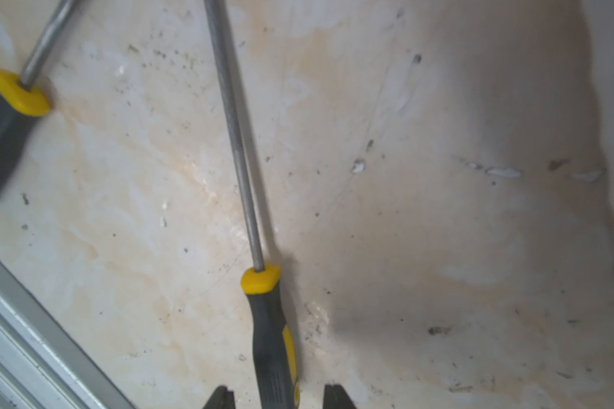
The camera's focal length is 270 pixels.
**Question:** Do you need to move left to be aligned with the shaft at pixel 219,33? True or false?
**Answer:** true

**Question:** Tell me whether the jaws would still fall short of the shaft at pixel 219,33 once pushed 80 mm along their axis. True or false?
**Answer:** false

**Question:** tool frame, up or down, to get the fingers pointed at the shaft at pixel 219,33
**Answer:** up

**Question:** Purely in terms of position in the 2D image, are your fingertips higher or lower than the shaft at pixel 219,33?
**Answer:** lower

